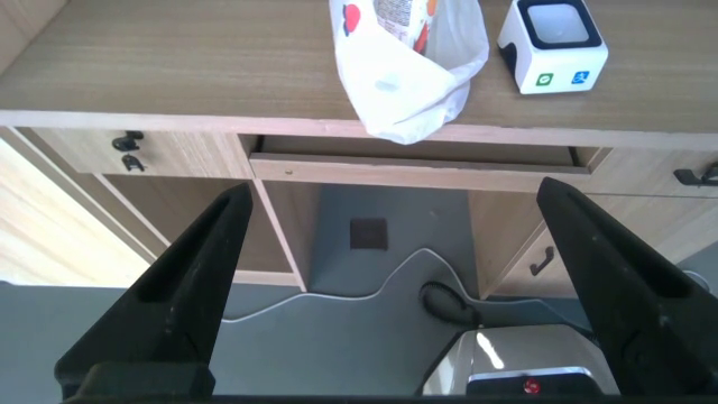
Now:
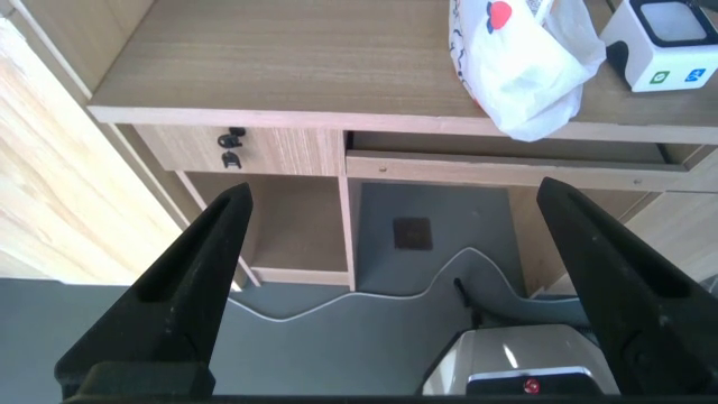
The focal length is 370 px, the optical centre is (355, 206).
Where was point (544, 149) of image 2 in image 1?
[449, 151]
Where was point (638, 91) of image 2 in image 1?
[526, 93]
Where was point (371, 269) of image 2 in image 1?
[325, 270]
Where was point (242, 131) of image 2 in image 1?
[140, 135]
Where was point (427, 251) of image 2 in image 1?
[383, 252]
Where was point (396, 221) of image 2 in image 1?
[353, 222]
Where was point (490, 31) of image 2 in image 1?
[347, 34]
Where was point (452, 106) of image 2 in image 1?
[336, 108]
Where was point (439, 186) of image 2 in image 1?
[398, 187]
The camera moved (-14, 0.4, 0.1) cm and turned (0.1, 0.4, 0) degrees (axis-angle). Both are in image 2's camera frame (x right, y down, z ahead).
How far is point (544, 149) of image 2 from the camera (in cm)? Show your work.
Same point in image 1: (449, 151)
Lens distortion: small
Without the rotation = (449, 151) rotated by (-0.1, -0.4, 0) degrees = (446, 152)
Parallax in x = 446 - 544 = -98 px
Pixels from centre = 446 - 355 = 91 px
Depth = (focal length * move right - pixels from centre * move ahead) / parallax = (370 * (-14) - 91 * 0.1) / (-98) = (-5180 - 9.1) / (-98) = -5189.1 / (-98) = 53.0 cm
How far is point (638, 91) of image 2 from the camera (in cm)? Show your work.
Same point in image 1: (526, 93)
Lens distortion: small
Without the rotation = (526, 93) rotated by (-0.1, -0.4, 0) degrees = (523, 94)
Parallax in x = 523 - 638 = -115 px
Pixels from centre = 523 - 355 = 168 px
Depth = (focal length * move right - pixels from centre * move ahead) / parallax = (370 * (-14) - 168 * 0.1) / (-115) = (-5180 - 16.8) / (-115) = -5196.8 / (-115) = 45.2 cm
